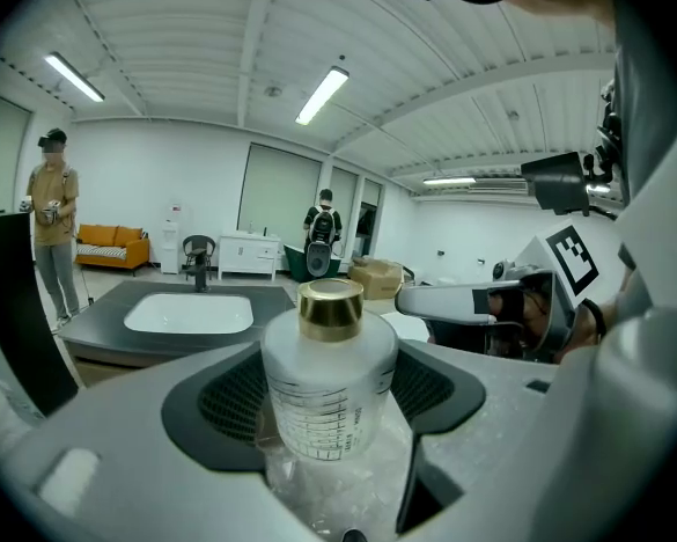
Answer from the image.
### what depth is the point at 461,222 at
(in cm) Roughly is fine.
I'd say 403 cm.

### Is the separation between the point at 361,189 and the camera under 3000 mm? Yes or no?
No.

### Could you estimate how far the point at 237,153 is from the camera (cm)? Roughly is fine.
The point at 237,153 sits about 254 cm away.

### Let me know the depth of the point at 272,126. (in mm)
Depth: 2473 mm.

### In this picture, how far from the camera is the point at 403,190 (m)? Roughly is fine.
Looks like 4.69 m.

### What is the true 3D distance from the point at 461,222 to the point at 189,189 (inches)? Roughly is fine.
Around 242 in.

